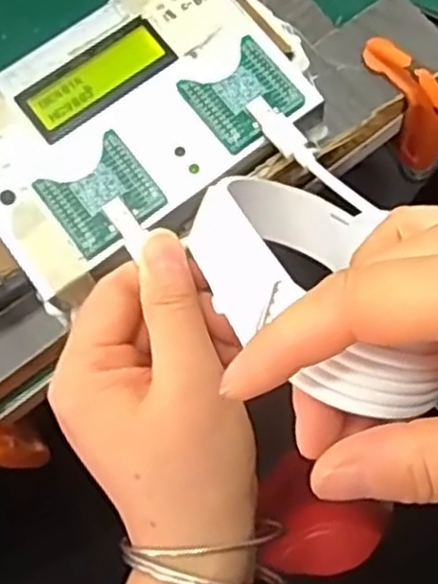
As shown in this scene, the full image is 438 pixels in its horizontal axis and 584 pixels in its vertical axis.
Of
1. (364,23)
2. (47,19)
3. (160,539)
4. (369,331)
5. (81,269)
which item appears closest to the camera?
(369,331)

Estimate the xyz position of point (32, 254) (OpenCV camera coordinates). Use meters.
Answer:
(-0.073, -0.016, 0.308)

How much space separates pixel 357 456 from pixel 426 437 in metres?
0.018

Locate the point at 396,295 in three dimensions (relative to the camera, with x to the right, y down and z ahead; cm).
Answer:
(4.2, 0.1, 17.6)

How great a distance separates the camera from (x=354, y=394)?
212mm

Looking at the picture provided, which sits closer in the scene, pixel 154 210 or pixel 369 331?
pixel 369 331

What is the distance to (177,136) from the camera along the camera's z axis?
0.314m

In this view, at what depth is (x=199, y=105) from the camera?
1.027 feet

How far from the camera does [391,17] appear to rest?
0.347 m

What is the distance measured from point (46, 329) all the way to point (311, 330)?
172 mm

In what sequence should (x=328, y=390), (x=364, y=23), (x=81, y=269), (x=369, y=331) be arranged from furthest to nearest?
(x=364, y=23), (x=81, y=269), (x=328, y=390), (x=369, y=331)

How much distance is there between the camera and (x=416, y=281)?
0.573ft

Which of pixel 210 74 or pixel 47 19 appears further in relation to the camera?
pixel 47 19

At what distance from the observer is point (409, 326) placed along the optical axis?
0.177m

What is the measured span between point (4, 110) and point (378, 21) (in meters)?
0.177

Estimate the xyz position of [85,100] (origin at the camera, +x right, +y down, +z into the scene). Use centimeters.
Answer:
(-5.6, -8.2, 32.1)

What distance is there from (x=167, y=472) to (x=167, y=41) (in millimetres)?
179

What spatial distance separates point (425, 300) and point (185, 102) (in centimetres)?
17.6

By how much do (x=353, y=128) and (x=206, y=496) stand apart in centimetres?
17.2

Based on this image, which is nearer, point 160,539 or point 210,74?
point 160,539

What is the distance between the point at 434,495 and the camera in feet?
0.608

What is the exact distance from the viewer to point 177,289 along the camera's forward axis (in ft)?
0.922

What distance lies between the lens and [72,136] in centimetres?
31.7
